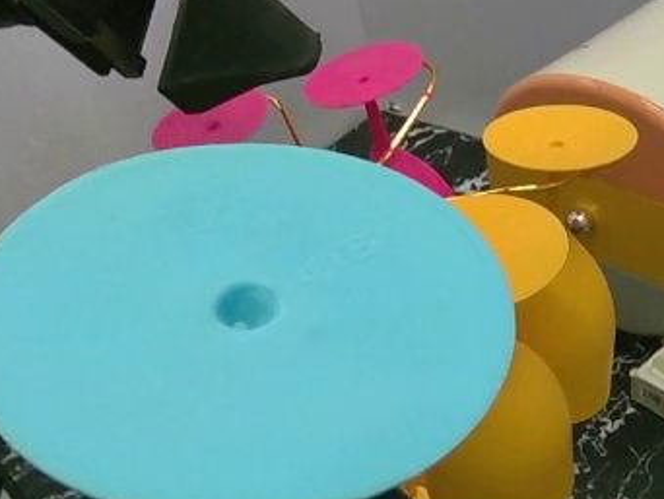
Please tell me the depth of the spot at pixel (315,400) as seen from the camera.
Maybe 91 millimeters.
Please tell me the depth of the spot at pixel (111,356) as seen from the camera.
Maybe 94 millimeters.
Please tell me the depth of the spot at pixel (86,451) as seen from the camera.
Maybe 83 millimeters.
